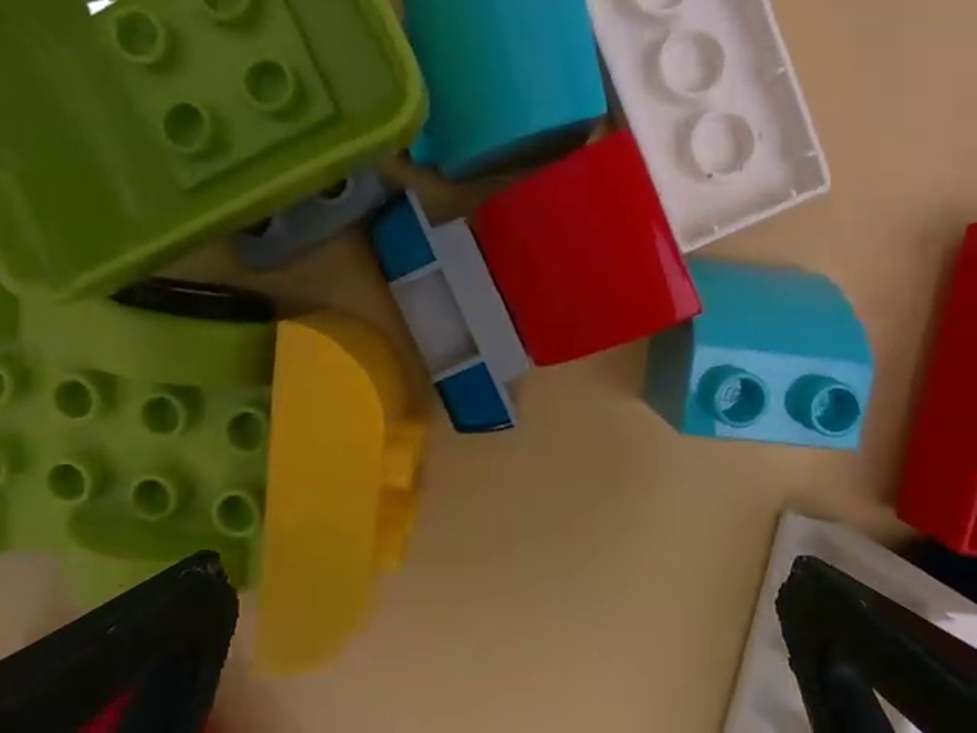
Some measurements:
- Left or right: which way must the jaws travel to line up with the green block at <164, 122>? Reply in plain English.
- For the green block at <164, 122>, it's left.
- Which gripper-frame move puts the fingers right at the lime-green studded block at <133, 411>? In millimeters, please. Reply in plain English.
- 68 millimeters left, 18 millimeters up and 25 millimeters forward to reach the lime-green studded block at <133, 411>.
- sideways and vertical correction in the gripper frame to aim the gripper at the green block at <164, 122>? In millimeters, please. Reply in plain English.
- Aligning the claw with the green block at <164, 122> in the tool frame takes 58 millimeters left and 67 millimeters up.
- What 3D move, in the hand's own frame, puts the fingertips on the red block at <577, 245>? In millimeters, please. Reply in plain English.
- The hand-frame displacement from the fingertips to the red block at <577, 245> is 12 millimeters right, 48 millimeters up and 30 millimeters forward.
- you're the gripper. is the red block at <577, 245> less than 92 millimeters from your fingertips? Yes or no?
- Yes
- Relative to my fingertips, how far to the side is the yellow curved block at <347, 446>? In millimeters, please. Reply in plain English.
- Probably 26 millimeters left.
